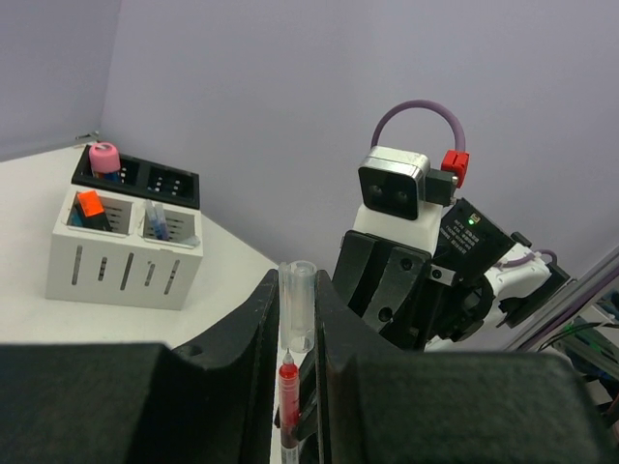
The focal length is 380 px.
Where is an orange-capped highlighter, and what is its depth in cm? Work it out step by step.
Pixel: (91, 212)
Endpoints: (79, 218), (103, 208)
Apparent size = √((103 − 79)² + (218 − 208)²) = 26 px
Actual size ≈ 3.4 cm
Depth = focal length × actual size ÷ apparent size = 380 × 3.4 ÷ 26 = 49.7 cm
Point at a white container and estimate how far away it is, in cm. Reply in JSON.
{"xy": [123, 266], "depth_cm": 52.3}
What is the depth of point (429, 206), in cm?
25.0
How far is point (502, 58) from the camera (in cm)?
57.2
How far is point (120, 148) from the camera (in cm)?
91.4
